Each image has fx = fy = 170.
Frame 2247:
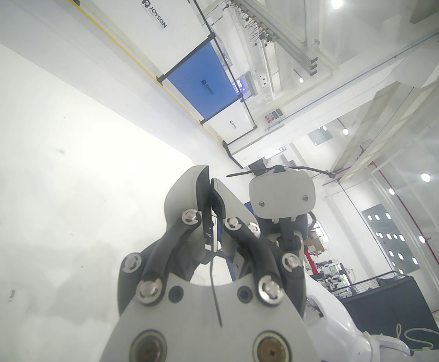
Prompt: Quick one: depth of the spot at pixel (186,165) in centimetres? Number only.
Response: 65.7

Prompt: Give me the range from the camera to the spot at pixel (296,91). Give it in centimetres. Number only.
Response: 391.3

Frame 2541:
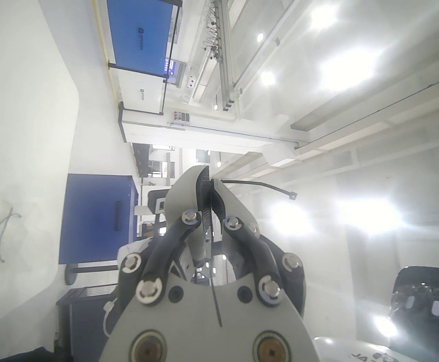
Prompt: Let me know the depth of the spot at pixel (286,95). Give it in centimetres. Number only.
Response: 451.5

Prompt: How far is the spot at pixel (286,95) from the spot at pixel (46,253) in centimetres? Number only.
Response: 546.3

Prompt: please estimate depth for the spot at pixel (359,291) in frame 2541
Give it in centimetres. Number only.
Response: 369.5

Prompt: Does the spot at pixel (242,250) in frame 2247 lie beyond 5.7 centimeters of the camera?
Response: yes

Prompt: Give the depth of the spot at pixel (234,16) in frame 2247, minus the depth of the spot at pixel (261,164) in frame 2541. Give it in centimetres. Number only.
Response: -201.0

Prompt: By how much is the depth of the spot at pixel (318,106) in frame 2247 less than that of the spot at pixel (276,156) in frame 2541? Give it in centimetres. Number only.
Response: 179.4

